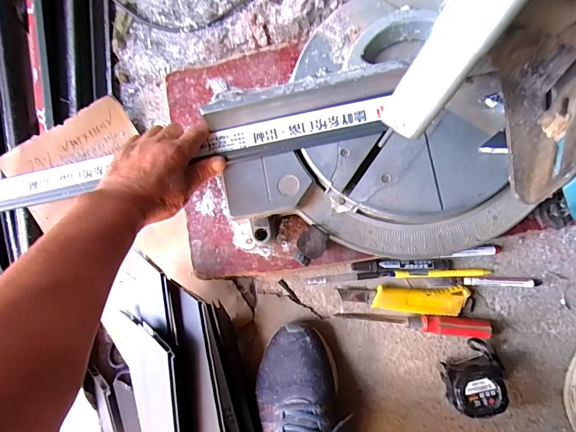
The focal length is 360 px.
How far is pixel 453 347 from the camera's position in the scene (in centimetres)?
51.6

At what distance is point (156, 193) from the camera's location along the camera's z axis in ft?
1.182

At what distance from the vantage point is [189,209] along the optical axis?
1.665ft

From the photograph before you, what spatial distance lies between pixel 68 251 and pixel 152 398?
25.3cm

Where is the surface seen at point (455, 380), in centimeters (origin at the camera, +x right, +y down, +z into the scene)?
(21.1, 20.8, 47.5)

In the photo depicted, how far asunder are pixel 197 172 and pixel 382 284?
0.978 ft

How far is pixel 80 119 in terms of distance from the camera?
0.509 meters

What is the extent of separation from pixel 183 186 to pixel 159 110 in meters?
0.221

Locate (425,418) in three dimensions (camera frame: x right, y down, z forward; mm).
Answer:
(187, 278, 511)

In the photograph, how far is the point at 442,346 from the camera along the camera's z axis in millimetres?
516

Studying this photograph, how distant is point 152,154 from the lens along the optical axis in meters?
0.375

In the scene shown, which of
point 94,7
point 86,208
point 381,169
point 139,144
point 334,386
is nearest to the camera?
point 86,208

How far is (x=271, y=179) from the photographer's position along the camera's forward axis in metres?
0.433

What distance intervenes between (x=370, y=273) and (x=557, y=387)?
282 millimetres

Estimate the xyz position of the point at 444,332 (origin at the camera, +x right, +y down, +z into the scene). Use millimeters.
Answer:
(206, 155, 496)

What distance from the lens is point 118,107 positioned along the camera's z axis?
0.521m

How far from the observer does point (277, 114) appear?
16.68 inches

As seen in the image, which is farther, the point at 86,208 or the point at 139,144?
the point at 139,144

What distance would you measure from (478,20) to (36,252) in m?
0.314

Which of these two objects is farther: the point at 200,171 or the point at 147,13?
the point at 147,13

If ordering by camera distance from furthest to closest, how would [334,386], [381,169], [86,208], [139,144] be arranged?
[334,386], [381,169], [139,144], [86,208]

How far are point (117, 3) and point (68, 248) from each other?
0.458m
